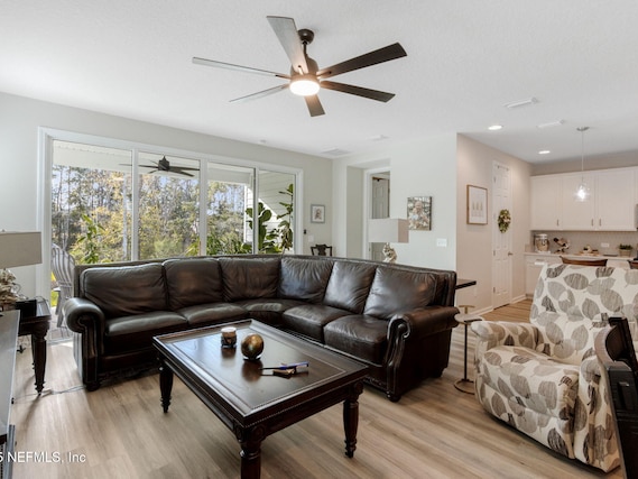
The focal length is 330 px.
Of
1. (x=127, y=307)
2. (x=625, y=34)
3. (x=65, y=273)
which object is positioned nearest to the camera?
(x=625, y=34)

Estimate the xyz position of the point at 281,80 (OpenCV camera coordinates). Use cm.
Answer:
(-36, -155, 323)

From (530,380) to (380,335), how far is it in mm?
1050

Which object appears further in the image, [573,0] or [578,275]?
[578,275]

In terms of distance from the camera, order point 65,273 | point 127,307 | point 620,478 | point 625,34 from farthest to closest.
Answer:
1. point 65,273
2. point 127,307
3. point 625,34
4. point 620,478

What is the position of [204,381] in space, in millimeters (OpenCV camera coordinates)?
(-622, 774, 1808)

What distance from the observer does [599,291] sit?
233 cm

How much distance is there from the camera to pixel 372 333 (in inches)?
108

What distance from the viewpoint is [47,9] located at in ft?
7.17

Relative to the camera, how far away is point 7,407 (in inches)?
45.4

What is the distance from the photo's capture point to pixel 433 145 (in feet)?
16.7

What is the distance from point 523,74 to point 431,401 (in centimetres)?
295

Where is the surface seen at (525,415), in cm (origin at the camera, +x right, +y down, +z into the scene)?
(129, 110, 207)

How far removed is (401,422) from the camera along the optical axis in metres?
2.32

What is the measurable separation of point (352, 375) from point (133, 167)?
4124 millimetres

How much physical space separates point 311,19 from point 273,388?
235 centimetres

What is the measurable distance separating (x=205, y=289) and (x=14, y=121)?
9.11 ft

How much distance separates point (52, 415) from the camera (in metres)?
2.35

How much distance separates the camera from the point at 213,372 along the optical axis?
6.28ft

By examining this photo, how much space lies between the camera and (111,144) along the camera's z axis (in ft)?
14.1

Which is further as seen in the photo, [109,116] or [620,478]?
[109,116]

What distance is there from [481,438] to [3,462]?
8.81 ft
